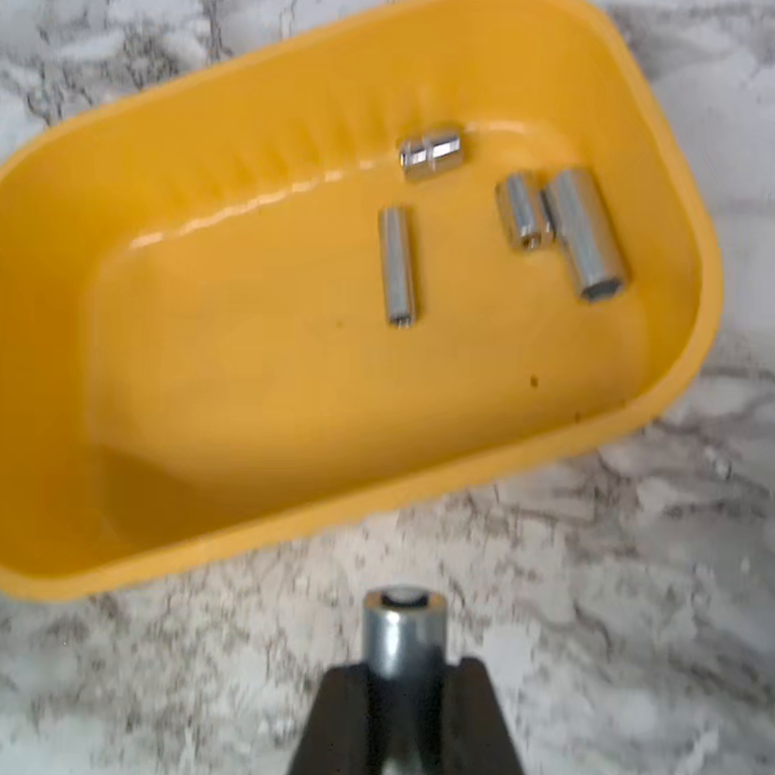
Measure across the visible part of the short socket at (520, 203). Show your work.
True size ≈ 2.8 cm
Opposite edges: (512, 174), (534, 248)
Apparent size = sqrt((534 - 512)^2 + (248 - 174)^2) = 77 px
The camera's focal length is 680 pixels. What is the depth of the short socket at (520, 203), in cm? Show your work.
Depth = focal length * true size / apparent size = 680 * 2.8 / 77 = 24.7 cm
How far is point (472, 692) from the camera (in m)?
0.09
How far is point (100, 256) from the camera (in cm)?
29.9
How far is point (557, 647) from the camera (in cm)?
21.7
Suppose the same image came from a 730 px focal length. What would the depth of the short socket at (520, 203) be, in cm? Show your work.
Depth = focal length * true size / apparent size = 730 * 2.8 / 77 = 26.5 cm
